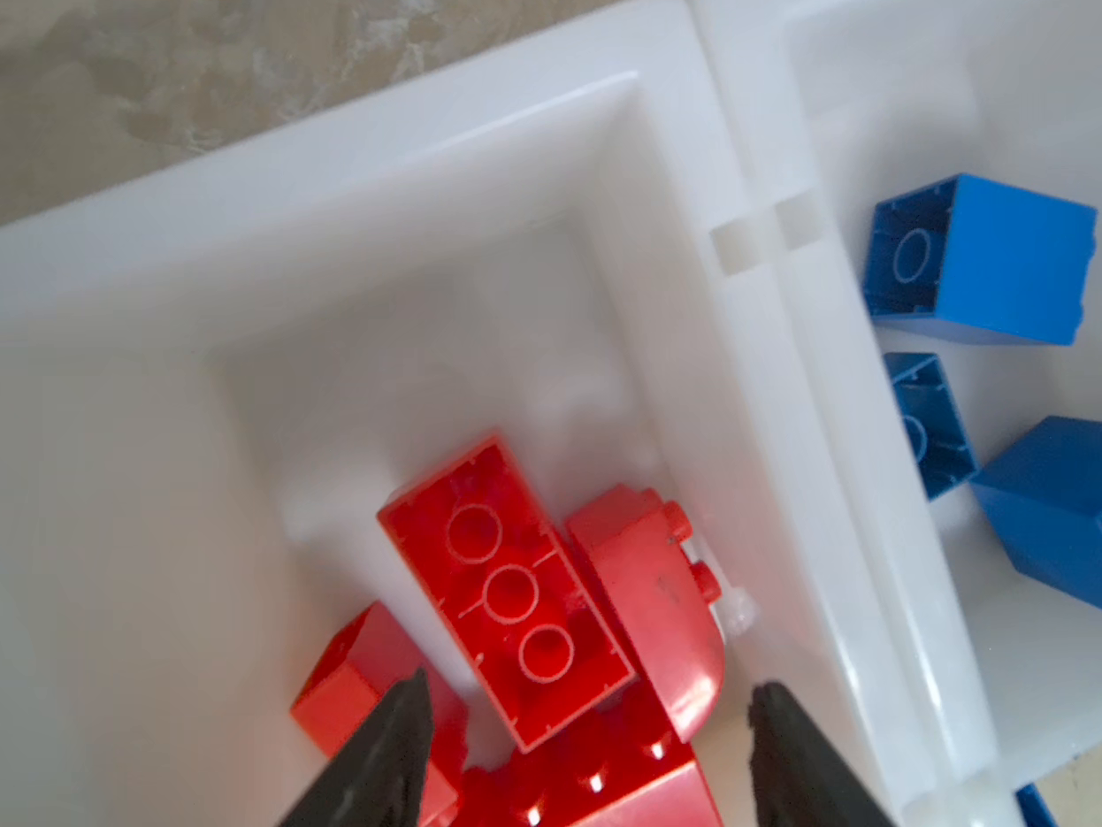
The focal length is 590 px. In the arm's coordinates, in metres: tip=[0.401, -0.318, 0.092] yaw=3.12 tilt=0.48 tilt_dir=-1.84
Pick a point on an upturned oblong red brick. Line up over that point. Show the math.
Upturned oblong red brick: at (508, 592)
Where the gripper would land: (577, 614)
Offset right in the image ≈ -0.016 m
Offset up in the image ≈ 0.006 m
Image right, in the arm's axes = (cos(yaw), sin(yaw)) = (cos(3.12), sin(3.12)) = (-1.000, 0.022)
Image up, in the arm's axes = (-sin(yaw), cos(yaw)) = (-0.022, -1.000)
Move = offset right × image right + offset up × image up = -0.016 × (-1.000, 0.022) + 0.006 × (-0.022, -1.000) = (0.016, -0.006) m
New position = tip + move = (0.401, -0.318) + (0.016, -0.006) = (0.417, -0.324) m
Length of the move = √(0.016² + (-0.006)²) = 0.017 m
Already lined up (within 0.02 m)? 0.017 < 0.02, so yes
